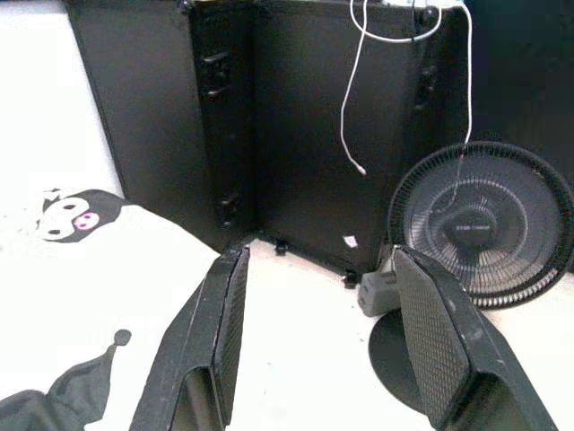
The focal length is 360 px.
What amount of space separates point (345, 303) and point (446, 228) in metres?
0.485

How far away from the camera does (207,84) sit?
88.6cm

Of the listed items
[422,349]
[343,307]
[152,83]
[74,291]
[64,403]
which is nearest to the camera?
[422,349]

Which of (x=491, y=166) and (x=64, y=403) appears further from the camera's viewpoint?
(x=491, y=166)

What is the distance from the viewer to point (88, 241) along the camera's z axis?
478mm

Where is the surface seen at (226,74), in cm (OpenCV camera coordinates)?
(-15.1, -34.4, 92.4)

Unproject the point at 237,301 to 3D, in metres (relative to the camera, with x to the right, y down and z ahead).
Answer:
(-0.012, 0.022, 0.087)

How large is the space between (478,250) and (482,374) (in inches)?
30.11

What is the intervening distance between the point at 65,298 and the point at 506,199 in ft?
2.453

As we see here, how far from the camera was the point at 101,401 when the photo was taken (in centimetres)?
34.8

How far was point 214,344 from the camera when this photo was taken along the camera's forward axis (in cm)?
7.1

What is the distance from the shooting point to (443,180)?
74.7 cm

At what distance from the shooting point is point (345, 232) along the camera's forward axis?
3.590 ft

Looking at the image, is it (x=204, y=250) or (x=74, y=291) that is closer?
(x=74, y=291)

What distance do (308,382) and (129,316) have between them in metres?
0.649

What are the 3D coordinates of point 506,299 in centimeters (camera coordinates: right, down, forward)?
(42.8, 17.2, 70.7)

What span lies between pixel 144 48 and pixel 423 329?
0.988 metres

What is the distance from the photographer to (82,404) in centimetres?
34.3

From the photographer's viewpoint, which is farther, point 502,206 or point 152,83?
point 152,83

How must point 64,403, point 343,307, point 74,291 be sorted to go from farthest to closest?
point 343,307
point 74,291
point 64,403

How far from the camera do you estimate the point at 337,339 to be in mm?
1029

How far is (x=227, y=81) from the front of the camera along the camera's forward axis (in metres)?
0.934

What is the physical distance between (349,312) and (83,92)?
1.052 meters
